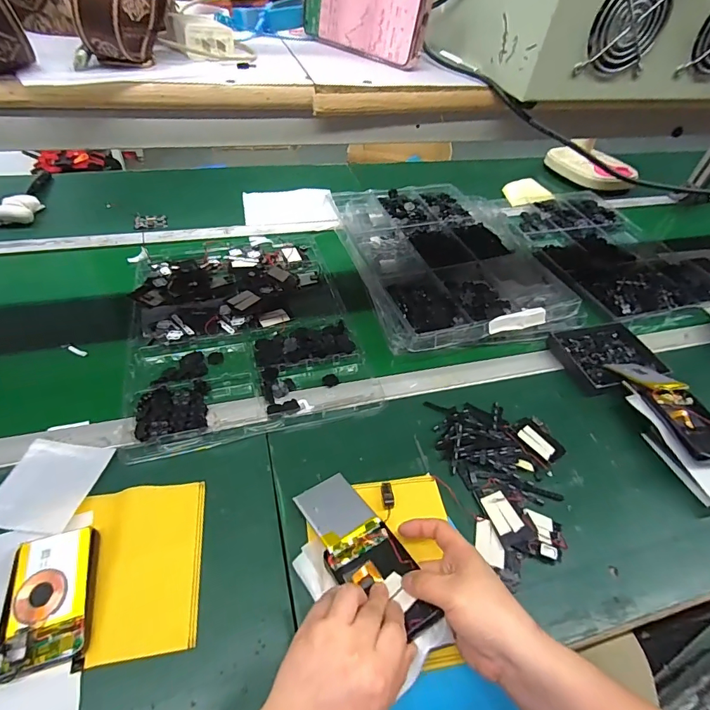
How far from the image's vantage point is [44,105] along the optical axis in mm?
266

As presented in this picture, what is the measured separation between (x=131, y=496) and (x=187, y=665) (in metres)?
0.17

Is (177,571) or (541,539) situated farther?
(541,539)

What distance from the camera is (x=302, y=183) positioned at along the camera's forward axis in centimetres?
104.4

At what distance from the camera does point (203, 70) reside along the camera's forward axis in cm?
29.6

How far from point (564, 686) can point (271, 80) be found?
503mm

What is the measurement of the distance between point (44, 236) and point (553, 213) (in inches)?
42.86

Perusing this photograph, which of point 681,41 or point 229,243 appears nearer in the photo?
point 681,41

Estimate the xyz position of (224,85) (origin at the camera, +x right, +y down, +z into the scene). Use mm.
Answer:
(-98, -203, 291)

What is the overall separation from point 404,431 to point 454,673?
242 millimetres

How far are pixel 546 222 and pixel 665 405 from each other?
1.726 feet

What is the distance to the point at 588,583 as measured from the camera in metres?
0.46

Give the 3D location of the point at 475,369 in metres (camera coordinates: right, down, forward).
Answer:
(0.177, 0.018, 0.625)

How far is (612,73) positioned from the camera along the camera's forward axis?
329 mm

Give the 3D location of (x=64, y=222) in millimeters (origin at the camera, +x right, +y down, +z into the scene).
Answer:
(-587, -271, 794)

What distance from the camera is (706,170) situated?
106.2cm

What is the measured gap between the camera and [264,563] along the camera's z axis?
0.43m

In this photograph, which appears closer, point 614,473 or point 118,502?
point 118,502

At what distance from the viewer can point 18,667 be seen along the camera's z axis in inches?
13.64

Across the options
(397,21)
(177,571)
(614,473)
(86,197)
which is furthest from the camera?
(86,197)

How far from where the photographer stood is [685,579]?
18.34 inches

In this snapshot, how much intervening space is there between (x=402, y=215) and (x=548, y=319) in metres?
0.35

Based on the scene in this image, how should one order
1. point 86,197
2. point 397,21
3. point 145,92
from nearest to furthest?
point 145,92 → point 397,21 → point 86,197
